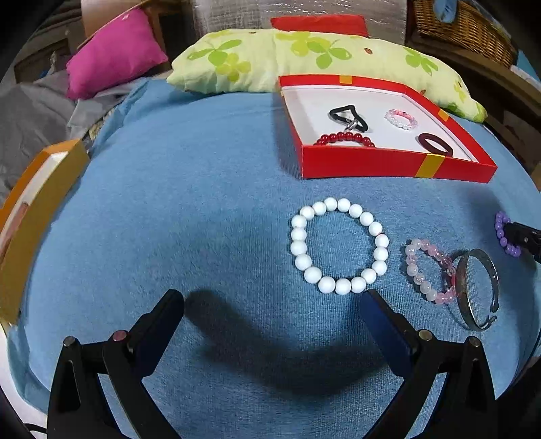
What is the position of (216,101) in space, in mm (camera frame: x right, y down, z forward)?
(-100, -244, 324)

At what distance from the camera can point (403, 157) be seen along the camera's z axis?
14.0 centimetres

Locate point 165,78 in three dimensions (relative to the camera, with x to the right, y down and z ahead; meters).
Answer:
(-0.297, -0.433, 0.410)

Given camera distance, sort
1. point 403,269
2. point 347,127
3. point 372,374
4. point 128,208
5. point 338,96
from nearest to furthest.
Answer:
point 372,374 → point 403,269 → point 128,208 → point 347,127 → point 338,96

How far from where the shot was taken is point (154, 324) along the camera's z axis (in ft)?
0.241

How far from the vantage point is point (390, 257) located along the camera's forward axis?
11.9 centimetres

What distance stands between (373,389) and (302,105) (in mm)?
317

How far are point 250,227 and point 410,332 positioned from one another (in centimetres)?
11.4

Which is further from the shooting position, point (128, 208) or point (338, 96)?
point (338, 96)

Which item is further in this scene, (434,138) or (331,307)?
(434,138)

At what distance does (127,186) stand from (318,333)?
0.768 feet

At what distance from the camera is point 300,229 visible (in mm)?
132

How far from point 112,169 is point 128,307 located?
0.223 meters

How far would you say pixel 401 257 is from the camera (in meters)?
0.117

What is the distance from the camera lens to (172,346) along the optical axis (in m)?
0.100

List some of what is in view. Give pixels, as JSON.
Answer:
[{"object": "white bead bracelet", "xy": [338, 244]}, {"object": "silver bangle", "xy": [477, 287]}, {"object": "magenta cushion", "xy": [112, 54]}, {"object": "pink bead bracelet", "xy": [427, 270]}, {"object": "orange box", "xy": [30, 209]}]

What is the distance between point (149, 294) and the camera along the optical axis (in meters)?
0.119

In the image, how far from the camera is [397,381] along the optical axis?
7.7 cm
